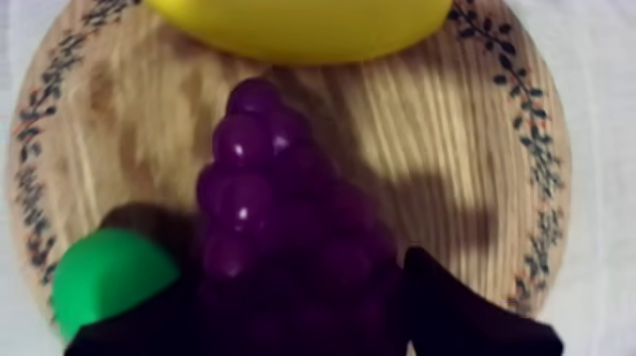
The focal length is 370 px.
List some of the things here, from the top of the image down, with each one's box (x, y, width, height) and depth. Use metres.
round wooden board: [9, 0, 562, 316]; 0.161 m
yellow plastic banana: [147, 0, 304, 64]; 0.124 m
green plastic ball: [51, 228, 128, 114]; 0.112 m

